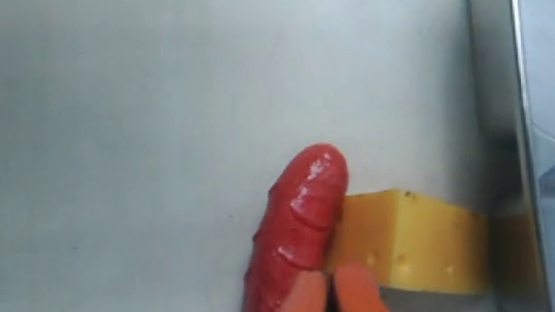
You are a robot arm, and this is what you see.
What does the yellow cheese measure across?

~3.3 cm.

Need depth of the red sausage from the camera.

~19.4 cm.

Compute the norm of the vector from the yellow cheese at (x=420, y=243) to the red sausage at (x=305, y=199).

~4.6 cm.

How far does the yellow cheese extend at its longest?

~6.4 cm.

